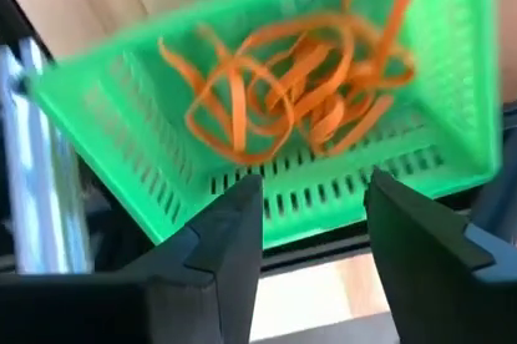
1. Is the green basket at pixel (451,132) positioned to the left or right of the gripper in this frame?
For the green basket at pixel (451,132), it's right.
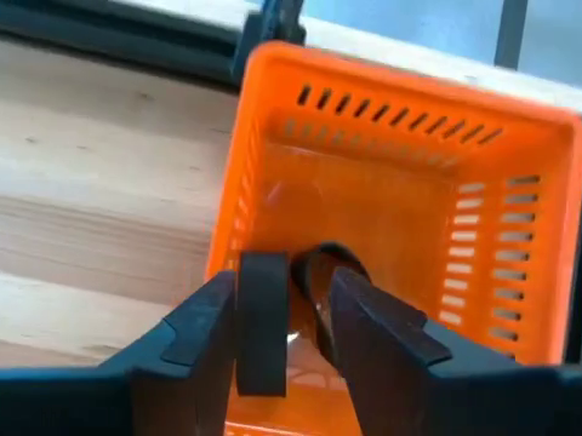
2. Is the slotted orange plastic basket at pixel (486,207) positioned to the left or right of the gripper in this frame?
For the slotted orange plastic basket at pixel (486,207), it's right.
